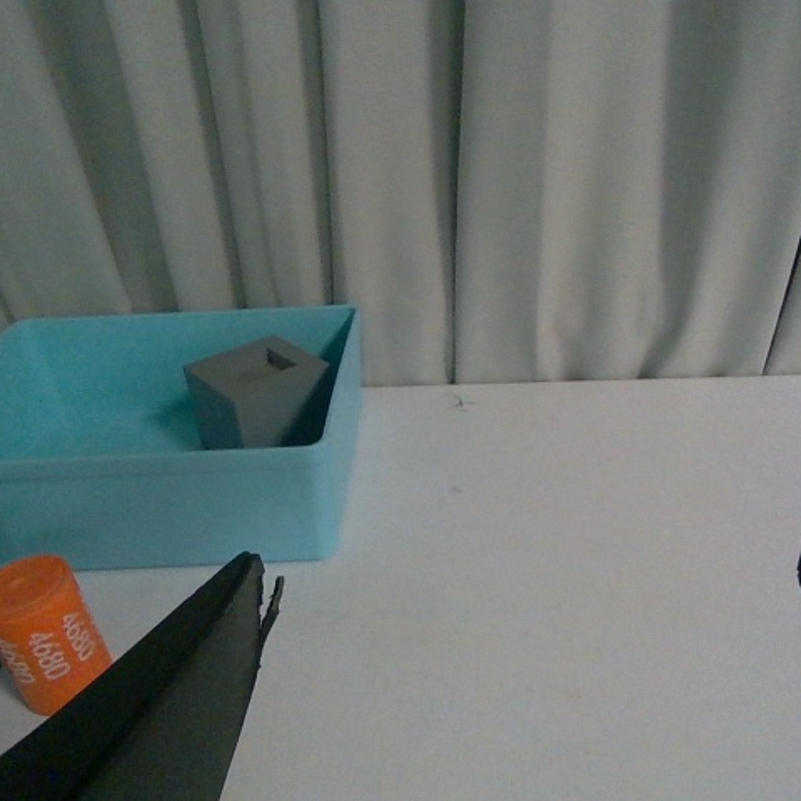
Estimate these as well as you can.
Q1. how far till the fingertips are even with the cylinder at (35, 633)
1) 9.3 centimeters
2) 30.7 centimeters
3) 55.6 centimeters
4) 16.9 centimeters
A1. 4)

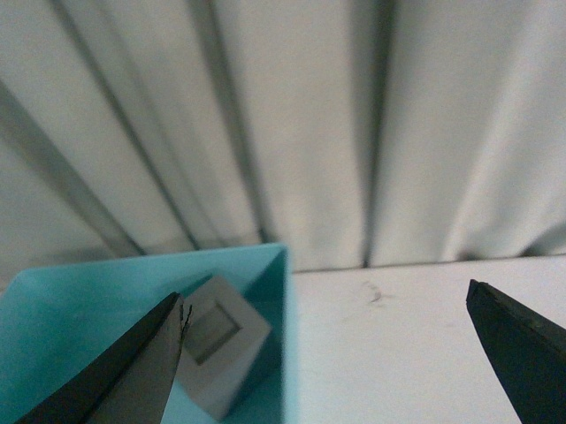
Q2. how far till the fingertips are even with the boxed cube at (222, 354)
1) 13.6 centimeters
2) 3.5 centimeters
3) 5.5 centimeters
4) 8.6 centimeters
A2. 1)

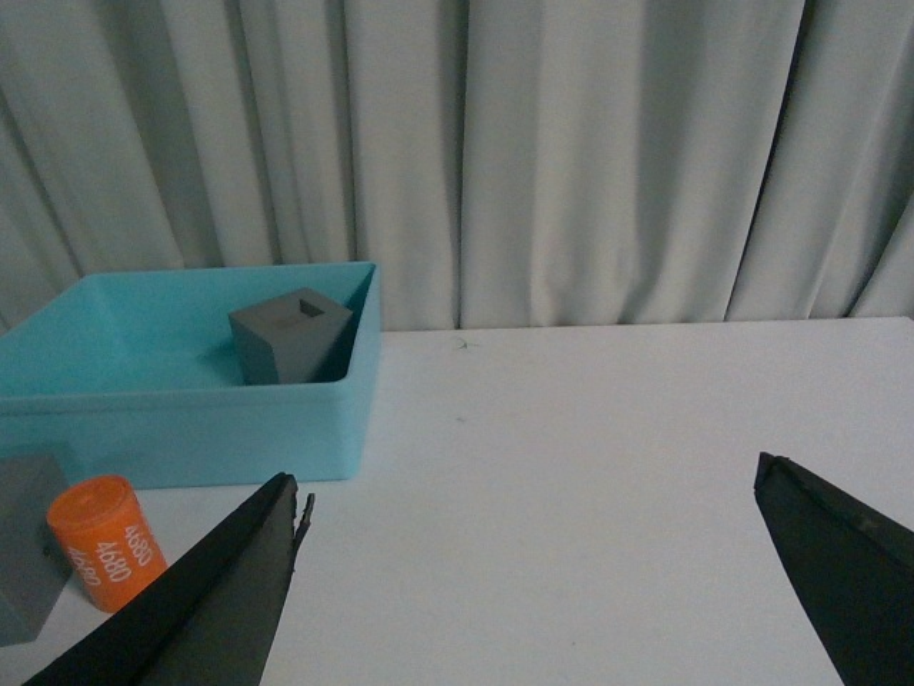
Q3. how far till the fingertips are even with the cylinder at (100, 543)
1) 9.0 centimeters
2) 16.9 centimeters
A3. 2)

